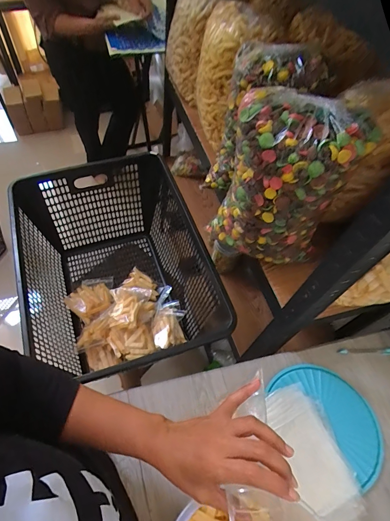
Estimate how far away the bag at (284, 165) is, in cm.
53.4
